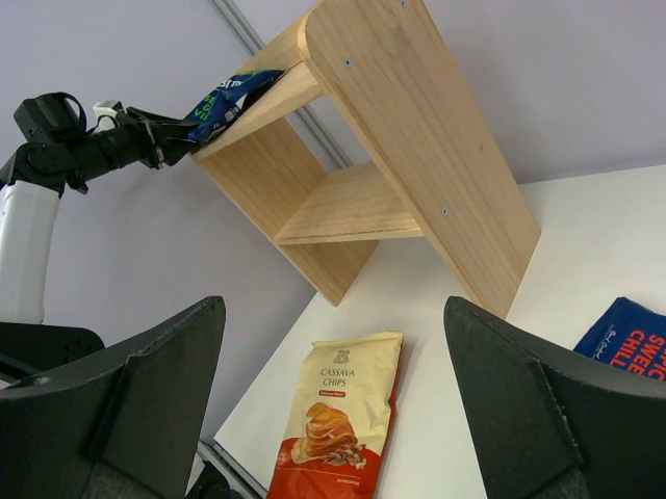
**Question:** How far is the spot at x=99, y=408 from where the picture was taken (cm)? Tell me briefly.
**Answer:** Its depth is about 7.2cm.

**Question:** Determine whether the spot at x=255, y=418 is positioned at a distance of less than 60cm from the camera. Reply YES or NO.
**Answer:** NO

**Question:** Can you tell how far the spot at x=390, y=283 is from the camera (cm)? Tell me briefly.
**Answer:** Close to 83.1cm.

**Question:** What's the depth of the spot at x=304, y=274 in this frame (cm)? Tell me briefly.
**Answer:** The depth is 84.5cm.

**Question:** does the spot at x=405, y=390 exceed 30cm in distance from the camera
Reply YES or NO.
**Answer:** YES

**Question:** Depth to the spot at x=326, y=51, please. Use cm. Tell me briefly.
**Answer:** I'd estimate 39.9cm.

